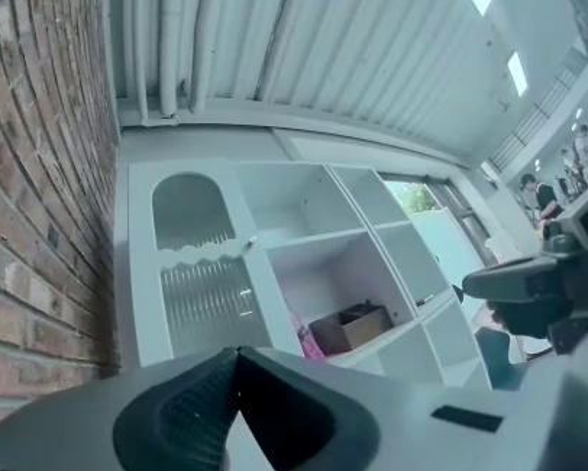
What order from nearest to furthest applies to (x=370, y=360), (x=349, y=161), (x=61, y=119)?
1. (x=61, y=119)
2. (x=370, y=360)
3. (x=349, y=161)

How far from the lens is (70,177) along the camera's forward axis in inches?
12.17

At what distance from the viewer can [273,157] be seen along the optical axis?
138.1 centimetres

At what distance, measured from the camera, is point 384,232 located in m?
0.823

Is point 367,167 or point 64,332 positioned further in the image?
point 367,167

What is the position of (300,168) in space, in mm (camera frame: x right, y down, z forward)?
(29, -251, 822)

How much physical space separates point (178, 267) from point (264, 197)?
0.510 metres

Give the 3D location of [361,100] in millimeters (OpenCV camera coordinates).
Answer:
(676, -1252, 1927)

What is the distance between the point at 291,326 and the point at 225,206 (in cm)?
32.9

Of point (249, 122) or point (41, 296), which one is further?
point (249, 122)

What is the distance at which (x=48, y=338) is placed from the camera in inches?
6.51

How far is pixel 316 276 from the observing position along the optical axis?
815 mm

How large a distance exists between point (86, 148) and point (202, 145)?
82.7cm

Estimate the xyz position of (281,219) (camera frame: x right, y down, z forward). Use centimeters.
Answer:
(-5.1, -6.9, 94.0)

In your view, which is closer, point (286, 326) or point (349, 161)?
point (286, 326)

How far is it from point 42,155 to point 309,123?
1733mm

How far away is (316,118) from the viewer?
1.706 metres

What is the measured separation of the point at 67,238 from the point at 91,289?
0.157m

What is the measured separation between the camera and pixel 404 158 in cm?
254.5

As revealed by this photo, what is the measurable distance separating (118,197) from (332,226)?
2.990 feet

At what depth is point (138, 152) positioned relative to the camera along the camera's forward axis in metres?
0.950

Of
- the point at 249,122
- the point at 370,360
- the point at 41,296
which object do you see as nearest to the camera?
the point at 41,296

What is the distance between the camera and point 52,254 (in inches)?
8.72
